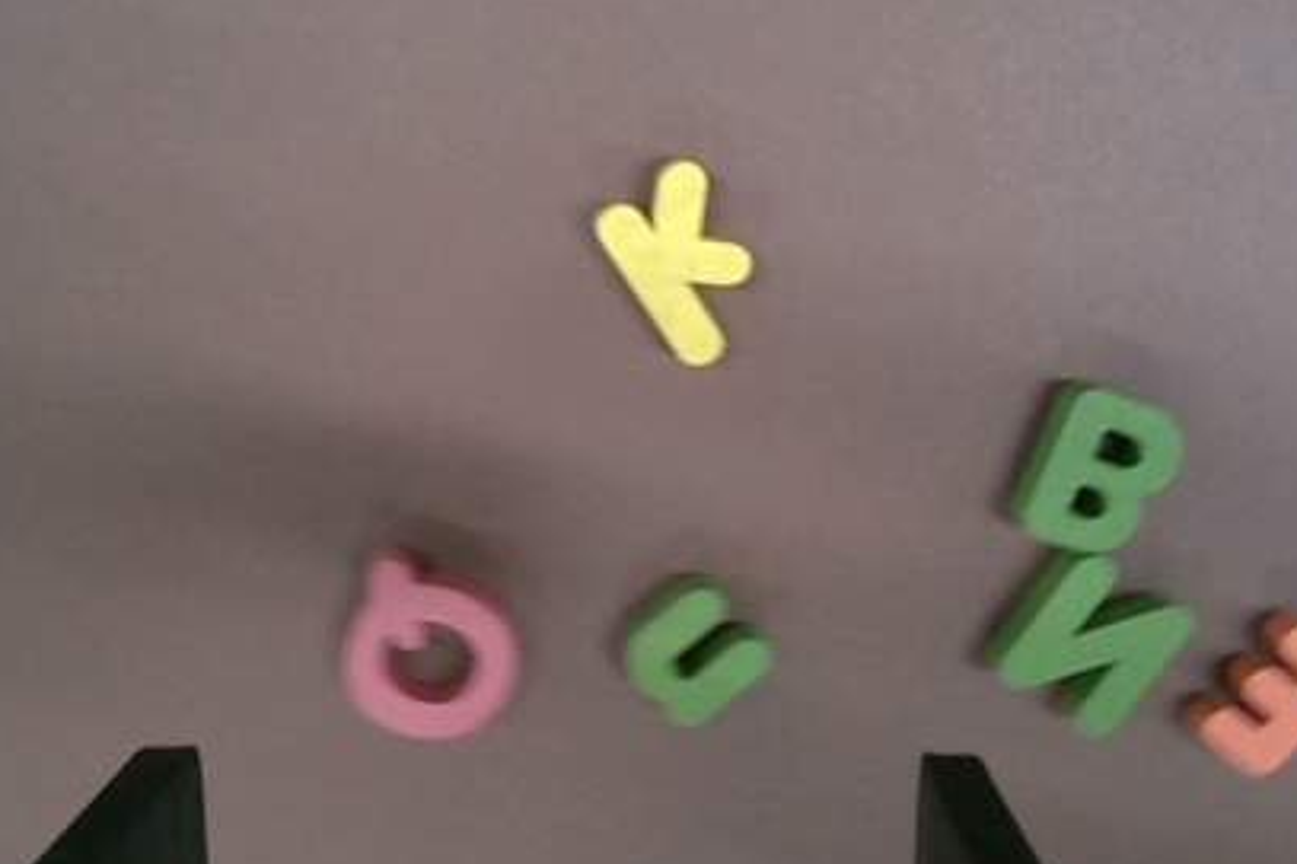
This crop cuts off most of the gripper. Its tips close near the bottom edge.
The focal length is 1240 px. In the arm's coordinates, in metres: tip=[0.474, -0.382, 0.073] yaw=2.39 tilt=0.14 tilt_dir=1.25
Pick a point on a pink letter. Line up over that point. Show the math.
Pink letter: at (412, 600)
Going straight down, the gripper lands at: (561, 584)
Error right in the picture ~ -0.028 m
Error up in the picture ~ 0.001 m
Picture right, in the arm's axes = (cos(yaw), sin(yaw)) = (cos(2.39), sin(2.39)) = (-0.731, 0.683)
Picture up, in the arm's axes = (-sin(yaw), cos(yaw)) = (-0.683, -0.731)
Move = error right * picture right + error up * picture up = -0.028 * (-0.731, 0.683) + 0.001 * (-0.683, -0.731) = (0.020, -0.020) m
New position = tip + move = (0.474, -0.382) + (0.020, -0.020) = (0.494, -0.402) m
Distance to move = sqrt(0.020**2 + (-0.020)**2) = 0.028 m
Lined up before the move (within 0.02 m)? 0.028 >= 0.02, so no
